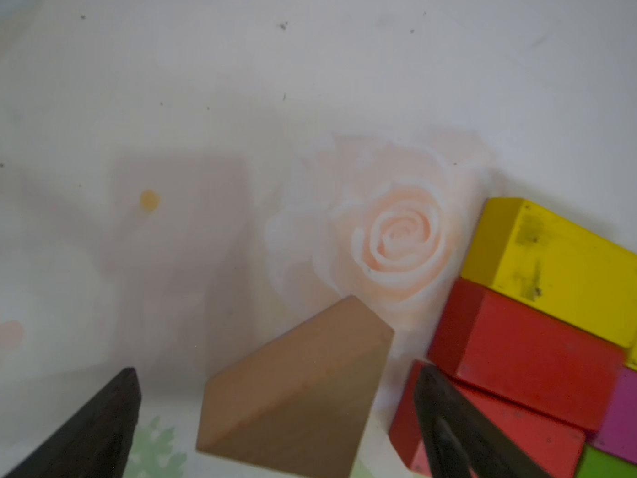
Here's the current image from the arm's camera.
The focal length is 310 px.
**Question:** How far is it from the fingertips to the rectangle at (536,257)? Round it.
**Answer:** 0.09 m.

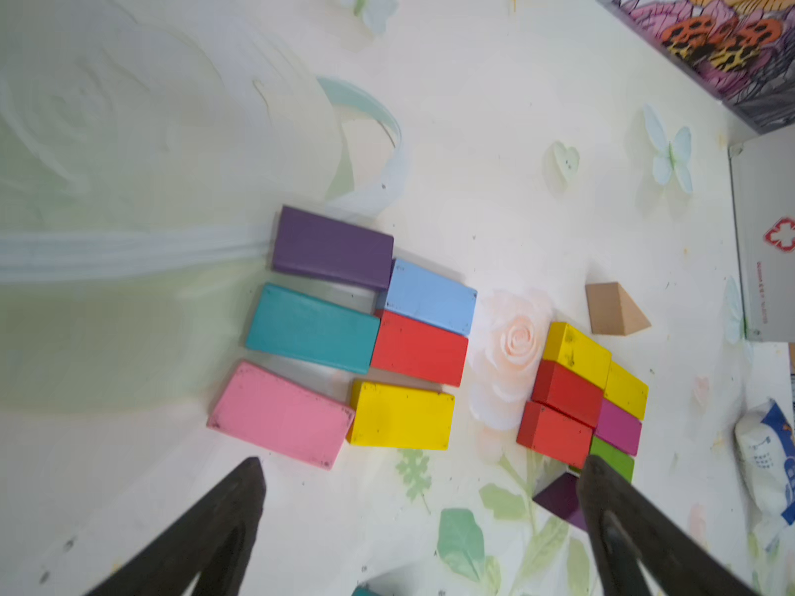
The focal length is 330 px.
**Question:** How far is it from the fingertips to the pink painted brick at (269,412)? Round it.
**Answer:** 0.09 m.

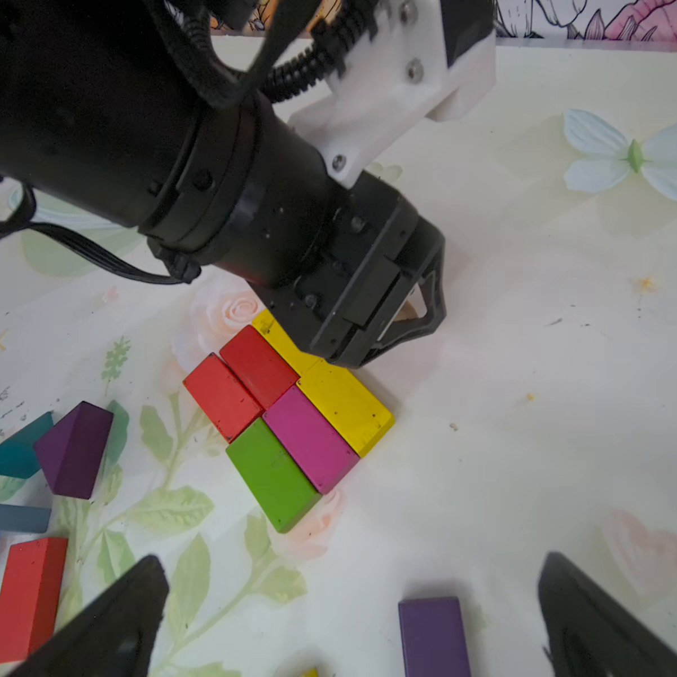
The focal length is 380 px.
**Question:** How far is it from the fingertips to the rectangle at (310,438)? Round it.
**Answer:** 0.14 m.

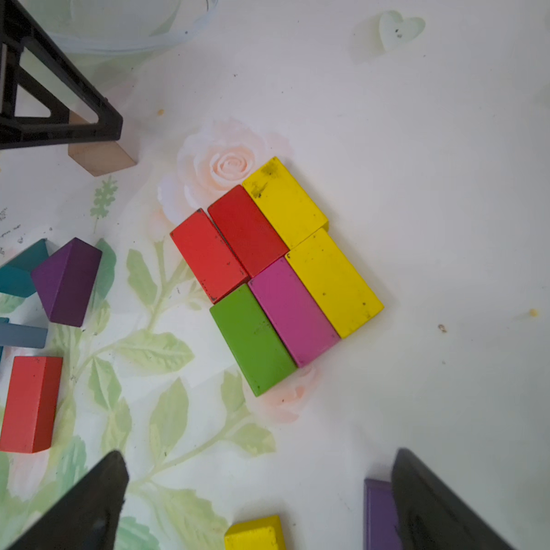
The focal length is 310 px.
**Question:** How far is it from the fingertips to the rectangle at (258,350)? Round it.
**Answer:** 0.09 m.

